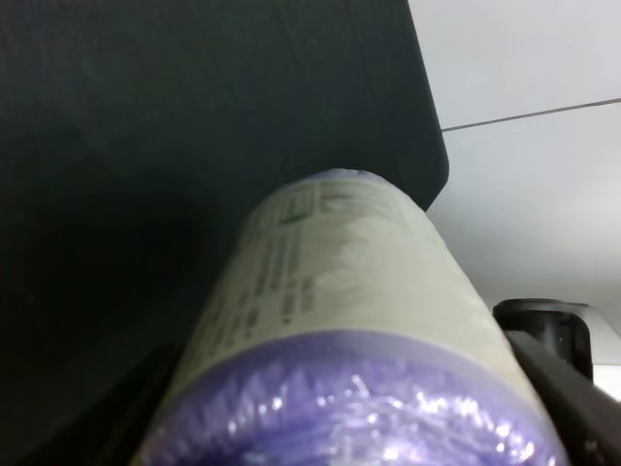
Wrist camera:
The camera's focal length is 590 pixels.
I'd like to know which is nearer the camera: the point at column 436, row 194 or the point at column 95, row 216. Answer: point at column 95, row 216
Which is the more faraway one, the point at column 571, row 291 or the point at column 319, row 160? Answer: point at column 571, row 291
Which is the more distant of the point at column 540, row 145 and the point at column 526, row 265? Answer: point at column 526, row 265
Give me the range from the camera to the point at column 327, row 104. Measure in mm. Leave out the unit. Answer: 514
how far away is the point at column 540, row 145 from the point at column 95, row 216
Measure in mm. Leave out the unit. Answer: 467
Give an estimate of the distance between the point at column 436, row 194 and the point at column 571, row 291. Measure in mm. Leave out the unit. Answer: 211
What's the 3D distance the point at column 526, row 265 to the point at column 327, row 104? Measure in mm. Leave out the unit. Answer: 366
